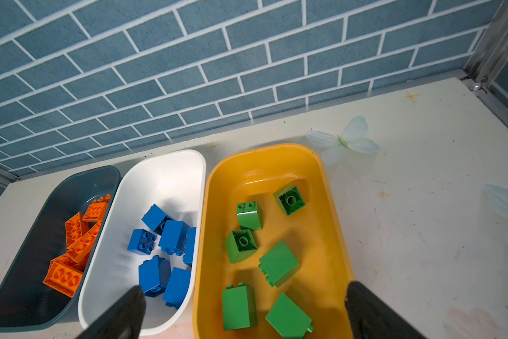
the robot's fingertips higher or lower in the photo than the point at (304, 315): higher
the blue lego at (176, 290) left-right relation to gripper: left
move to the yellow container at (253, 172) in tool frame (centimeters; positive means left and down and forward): -2.1, 6.2, 24.7
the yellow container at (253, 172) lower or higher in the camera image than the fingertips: higher
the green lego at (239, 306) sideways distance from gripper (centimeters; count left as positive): 0.3
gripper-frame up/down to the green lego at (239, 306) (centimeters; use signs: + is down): 14.5
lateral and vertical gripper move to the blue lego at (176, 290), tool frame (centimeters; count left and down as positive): 8.5, 15.7
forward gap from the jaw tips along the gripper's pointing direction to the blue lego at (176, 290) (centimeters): 11.6
